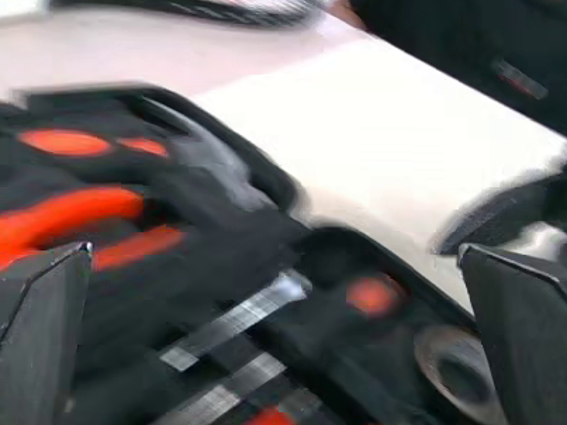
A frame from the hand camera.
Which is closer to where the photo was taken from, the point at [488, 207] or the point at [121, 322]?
The point at [121, 322]

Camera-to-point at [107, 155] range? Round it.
11 inches

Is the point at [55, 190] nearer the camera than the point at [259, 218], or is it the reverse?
The point at [55, 190]

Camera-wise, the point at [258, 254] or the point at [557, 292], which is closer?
The point at [557, 292]

